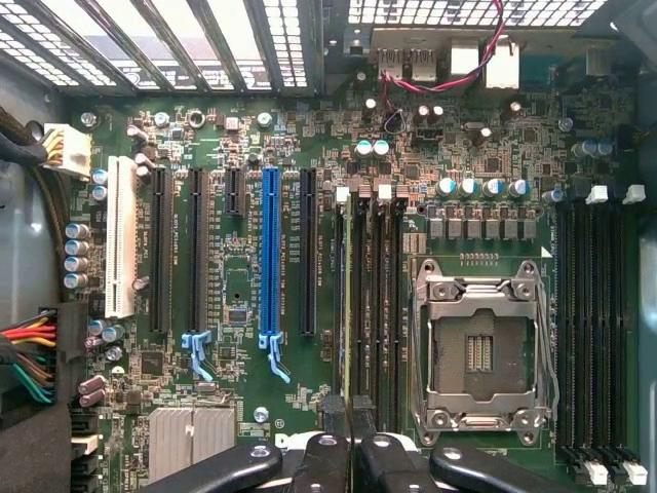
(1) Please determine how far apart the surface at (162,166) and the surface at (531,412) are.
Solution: 24.5 centimeters
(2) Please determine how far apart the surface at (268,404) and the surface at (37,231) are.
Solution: 15.5 centimeters
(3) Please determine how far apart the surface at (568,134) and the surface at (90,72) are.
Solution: 25.9 centimeters
